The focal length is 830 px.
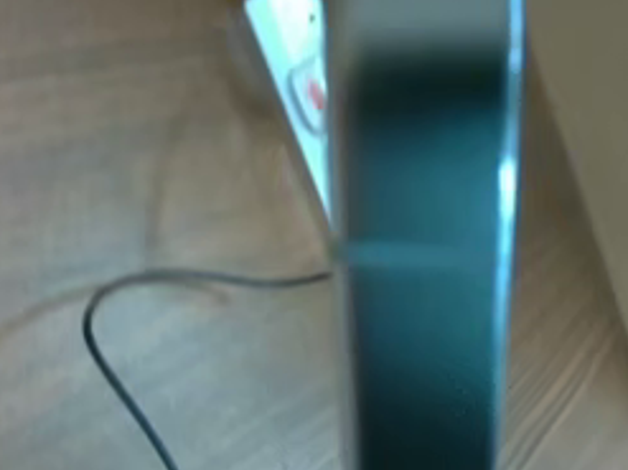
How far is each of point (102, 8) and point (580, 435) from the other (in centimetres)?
57.8

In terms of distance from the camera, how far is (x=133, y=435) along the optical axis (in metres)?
0.441

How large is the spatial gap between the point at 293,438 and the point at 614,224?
20.74 inches

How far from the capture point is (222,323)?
19.72 inches

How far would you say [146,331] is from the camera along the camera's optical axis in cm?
46.2

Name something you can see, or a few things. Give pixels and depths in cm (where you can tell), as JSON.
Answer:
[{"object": "phone", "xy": [430, 301], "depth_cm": 4.9}, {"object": "black cable", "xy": [166, 461]}, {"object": "socket", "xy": [293, 52], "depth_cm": 57.4}]

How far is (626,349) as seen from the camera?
35.87 inches

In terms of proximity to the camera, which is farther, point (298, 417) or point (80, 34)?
point (298, 417)

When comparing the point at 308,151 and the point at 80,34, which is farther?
the point at 308,151

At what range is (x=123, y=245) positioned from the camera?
0.467 meters

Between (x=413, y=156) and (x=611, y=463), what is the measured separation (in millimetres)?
871

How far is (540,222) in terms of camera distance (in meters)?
0.822

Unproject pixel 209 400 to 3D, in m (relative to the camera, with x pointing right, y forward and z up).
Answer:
(-0.059, 0.480, -0.096)

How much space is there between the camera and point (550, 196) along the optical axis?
85.4 cm

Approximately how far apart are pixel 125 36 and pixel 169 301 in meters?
0.155

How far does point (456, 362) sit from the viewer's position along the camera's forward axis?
50 mm

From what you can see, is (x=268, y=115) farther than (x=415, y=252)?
Yes

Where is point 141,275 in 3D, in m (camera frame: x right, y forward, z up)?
(-0.093, 0.471, -0.024)
